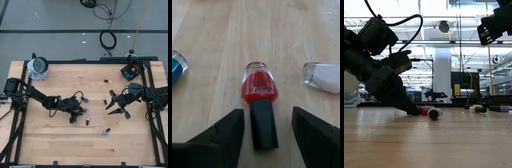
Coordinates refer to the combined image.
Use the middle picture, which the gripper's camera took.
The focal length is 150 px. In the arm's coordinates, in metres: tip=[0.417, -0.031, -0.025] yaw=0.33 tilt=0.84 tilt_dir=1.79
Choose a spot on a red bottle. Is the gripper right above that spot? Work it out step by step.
Red bottle: pixel (259, 88)
Where the gripper would land: (266, 111)
Gap right in the image ~ -0.007 m
Gap up in the image ~ 0.012 m
Image right, in the arm's axes = (cos(yaw), sin(yaw)) = (cos(0.33), sin(0.33)) = (0.946, 0.324)
Image up, in the arm's axes = (-sin(yaw), cos(yaw)) = (-0.324, 0.946)
Move = gap right * image right + gap up * image up = -0.007 * (0.946, 0.324) + 0.012 * (-0.324, 0.946) = (-0.011, 0.009) m
Target = tip + move = (0.417, -0.031) + (-0.011, 0.009) = (0.406, -0.022) m
Length of the move = sqrt((-0.011)**2 + 0.009**2) = 0.014 m
Lined up (within 0.02 m)? 0.014 < 0.02, so yes
